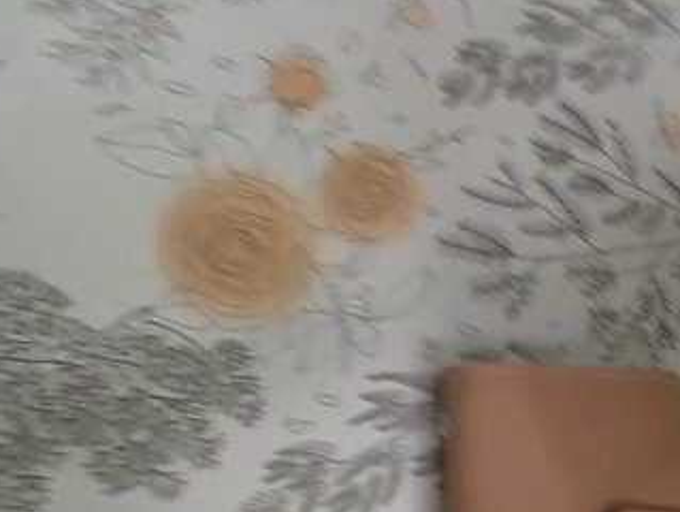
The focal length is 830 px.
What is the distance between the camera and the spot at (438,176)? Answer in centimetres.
25.3
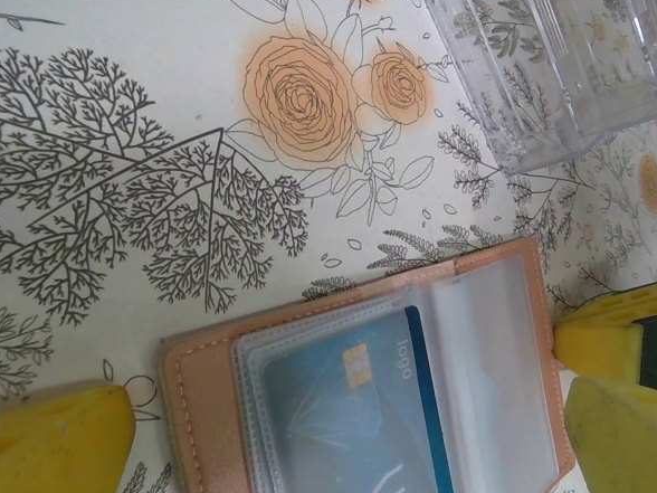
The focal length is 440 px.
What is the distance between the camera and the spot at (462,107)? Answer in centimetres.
17.3
